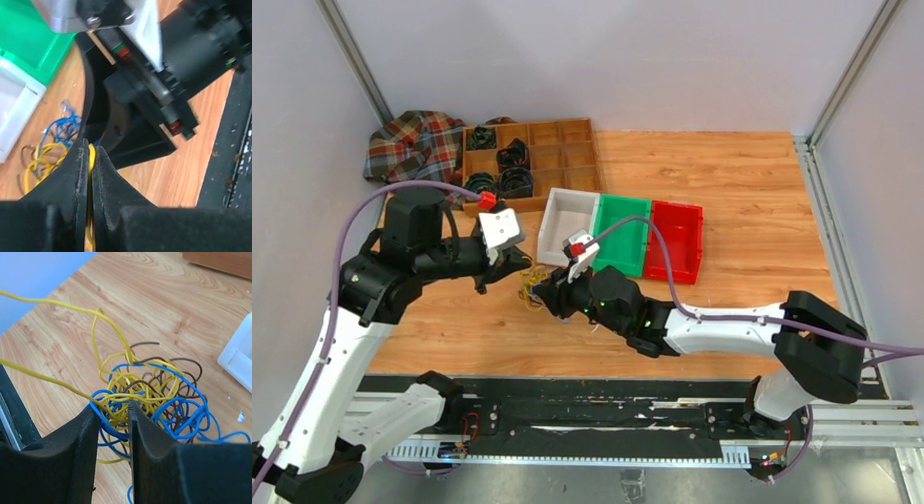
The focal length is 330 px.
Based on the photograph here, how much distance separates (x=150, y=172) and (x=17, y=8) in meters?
0.331

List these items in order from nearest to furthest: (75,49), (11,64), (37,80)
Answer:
(11,64)
(37,80)
(75,49)

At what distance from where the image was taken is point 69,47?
0.458 m

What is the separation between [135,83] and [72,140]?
0.284 m

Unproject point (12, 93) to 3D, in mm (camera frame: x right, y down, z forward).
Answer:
(-171, -49, 472)

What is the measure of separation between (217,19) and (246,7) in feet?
0.064

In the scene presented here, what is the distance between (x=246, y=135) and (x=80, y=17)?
36.4 cm

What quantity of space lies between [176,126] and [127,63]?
6.9cm

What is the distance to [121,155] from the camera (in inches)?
10.36

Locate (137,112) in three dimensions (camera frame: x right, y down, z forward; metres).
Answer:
(0.007, -0.009, 0.213)

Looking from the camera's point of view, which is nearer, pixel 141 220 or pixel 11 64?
pixel 141 220

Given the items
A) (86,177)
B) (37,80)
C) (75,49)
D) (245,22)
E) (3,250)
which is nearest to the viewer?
(3,250)

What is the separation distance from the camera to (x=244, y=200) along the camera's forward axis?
1.434ft

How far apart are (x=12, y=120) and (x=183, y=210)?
418 mm

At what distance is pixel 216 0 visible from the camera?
0.669 feet

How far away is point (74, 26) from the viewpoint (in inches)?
6.07

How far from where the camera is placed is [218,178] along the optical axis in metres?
0.447

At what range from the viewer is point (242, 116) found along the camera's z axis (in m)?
0.463

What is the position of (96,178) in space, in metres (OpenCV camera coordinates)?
(-0.009, 0.016, 0.101)

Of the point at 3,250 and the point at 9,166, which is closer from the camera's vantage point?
the point at 3,250

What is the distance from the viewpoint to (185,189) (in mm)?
442

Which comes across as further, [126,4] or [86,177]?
[126,4]

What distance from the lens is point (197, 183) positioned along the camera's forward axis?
1.454ft
